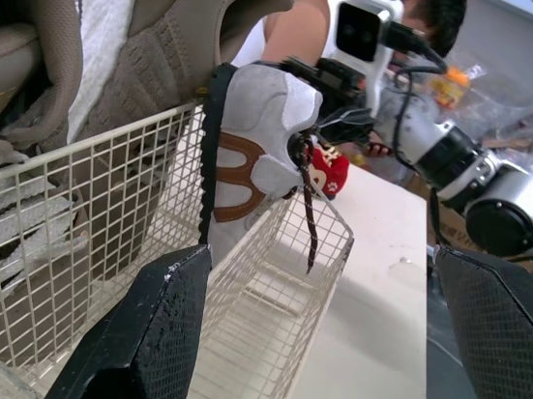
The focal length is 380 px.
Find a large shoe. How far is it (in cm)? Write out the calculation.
Pixel: (259, 105)
Edges: (202, 157), (302, 178)
Apparent size = √((302 - 202)² + (178 - 157)²) = 102 px
Actual size ≈ 6.4 cm
Depth = focal length · actual size / apparent size = 380 · 6.4 / 102 = 23.8 cm
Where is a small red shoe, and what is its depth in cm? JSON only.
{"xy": [330, 164], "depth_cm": 59.8}
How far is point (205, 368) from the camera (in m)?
0.31
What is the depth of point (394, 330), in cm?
43.3
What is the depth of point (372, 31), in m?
0.29
